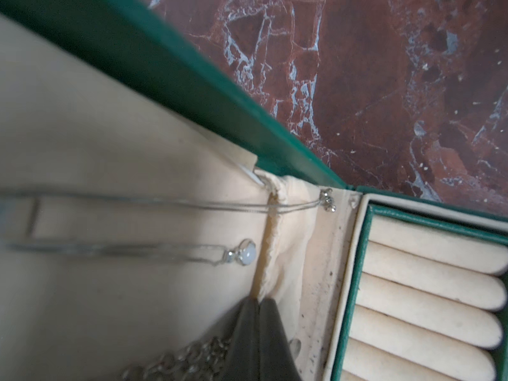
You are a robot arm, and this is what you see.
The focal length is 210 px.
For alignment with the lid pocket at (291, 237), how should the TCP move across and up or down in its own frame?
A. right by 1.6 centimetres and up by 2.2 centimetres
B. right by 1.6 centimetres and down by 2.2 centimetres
A. right by 1.6 centimetres and up by 2.2 centimetres
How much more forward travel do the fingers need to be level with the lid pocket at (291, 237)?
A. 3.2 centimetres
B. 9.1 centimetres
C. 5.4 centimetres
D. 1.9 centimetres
D. 1.9 centimetres
